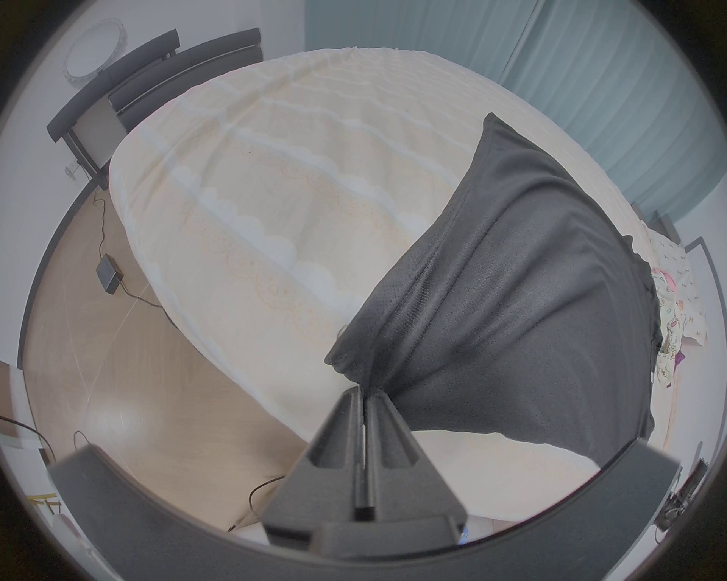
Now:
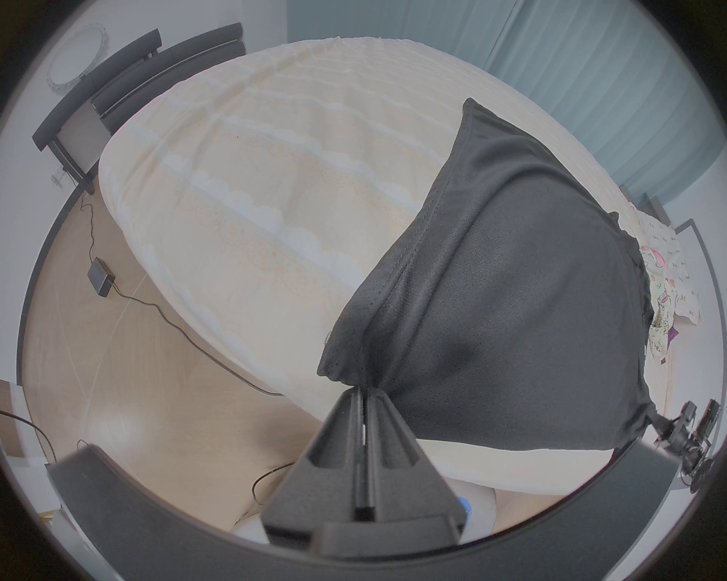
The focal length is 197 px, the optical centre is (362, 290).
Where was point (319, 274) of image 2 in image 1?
[333, 317]
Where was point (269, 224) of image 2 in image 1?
[280, 257]
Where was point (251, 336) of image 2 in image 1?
[260, 375]
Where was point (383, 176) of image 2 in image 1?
[402, 205]
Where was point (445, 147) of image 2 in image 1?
[465, 172]
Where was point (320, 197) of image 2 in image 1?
[335, 228]
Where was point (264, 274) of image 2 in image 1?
[274, 312]
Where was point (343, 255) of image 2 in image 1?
[358, 296]
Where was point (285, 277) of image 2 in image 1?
[296, 318]
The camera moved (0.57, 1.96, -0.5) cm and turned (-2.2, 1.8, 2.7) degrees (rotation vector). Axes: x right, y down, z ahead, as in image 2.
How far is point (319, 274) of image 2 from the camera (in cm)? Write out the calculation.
In image 1: (333, 317)
Lens distortion: small
Corrected for the turn = (333, 317) rotated by (2.2, -1.8, -2.7) degrees = (328, 311)
Shift in y = 311 − 274 = 37 px
Pixels from centre = 311 − 290 = 21 px
Depth = (focal length × move down − pixels from centre × move ahead) / shift = (197 × 1.96 − 21 × (-0.5)) / 37 = (386.12 − (-10.5)) / 37 = 396.62 / 37 = 10.7 cm
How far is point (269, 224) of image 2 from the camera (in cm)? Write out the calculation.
In image 1: (280, 257)
Lens distortion: too large to triangulate
Estimated depth ≈ 11.2 cm
